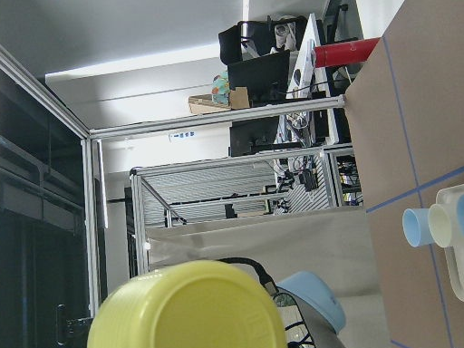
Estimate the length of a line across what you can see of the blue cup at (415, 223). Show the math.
Actual size ≈ 7.3 cm
Opposite edges: (413, 208), (420, 246)
Apparent size = √((420 − 413)² + (246 − 208)²) = 39 px
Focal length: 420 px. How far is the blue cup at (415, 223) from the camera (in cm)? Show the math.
Depth = focal length × actual size / apparent size = 420 × 7.3 / 39 = 78.6 cm
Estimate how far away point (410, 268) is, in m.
1.061
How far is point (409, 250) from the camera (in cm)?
105.3
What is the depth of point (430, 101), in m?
0.860
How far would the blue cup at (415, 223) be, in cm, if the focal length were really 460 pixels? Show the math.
Depth = focal length × actual size / apparent size = 460 × 7.3 / 39 = 86.1 cm
